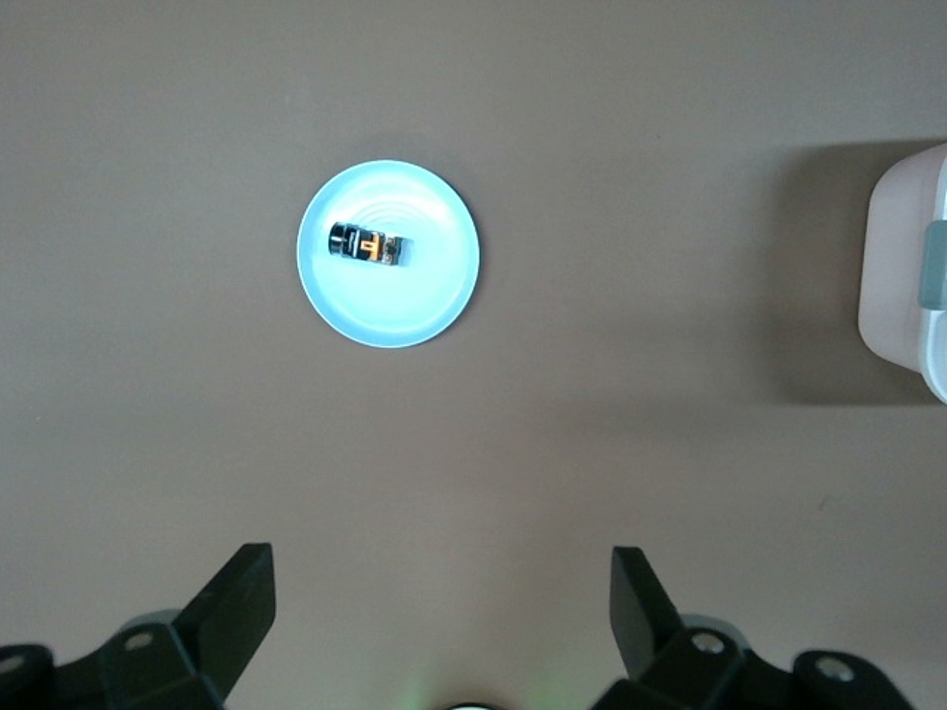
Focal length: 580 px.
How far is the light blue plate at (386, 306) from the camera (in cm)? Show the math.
Physical span ≈ 18.4 cm
Edges: (388, 160), (388, 346)
Span in the image = 346 − 160 = 186 px
Distance = focal length × physical span ÷ span in the image = 580 × 18.4 ÷ 186 = 57.4 cm
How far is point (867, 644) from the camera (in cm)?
63.4
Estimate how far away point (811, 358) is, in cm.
57.9
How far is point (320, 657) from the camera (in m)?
0.69
